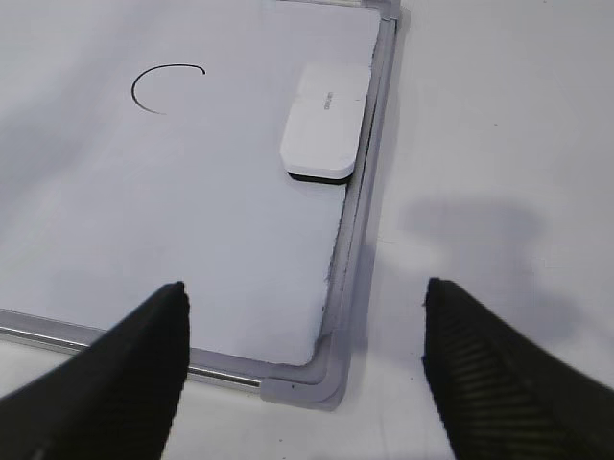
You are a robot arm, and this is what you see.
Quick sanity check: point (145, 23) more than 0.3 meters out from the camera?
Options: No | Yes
Yes
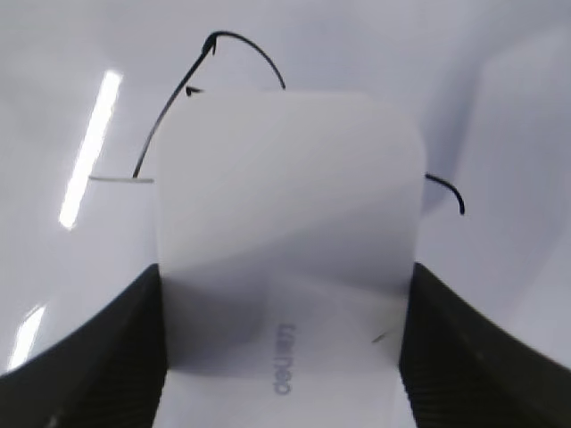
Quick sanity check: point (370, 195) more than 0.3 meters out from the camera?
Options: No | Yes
No
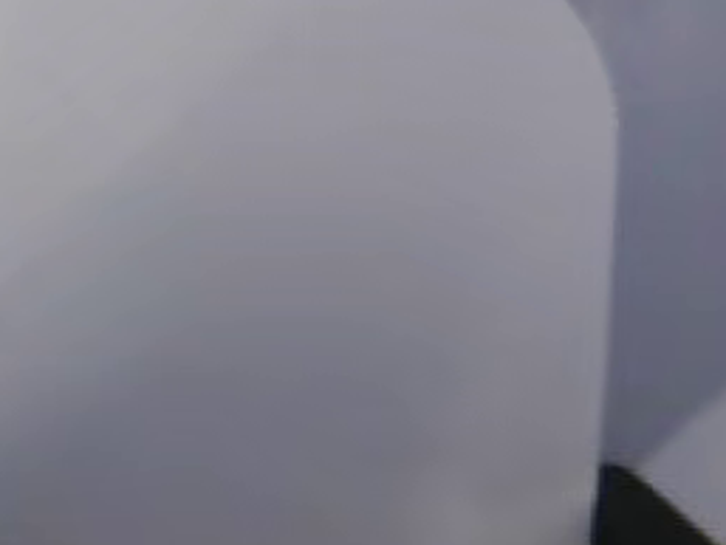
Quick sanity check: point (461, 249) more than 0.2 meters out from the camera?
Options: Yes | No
No
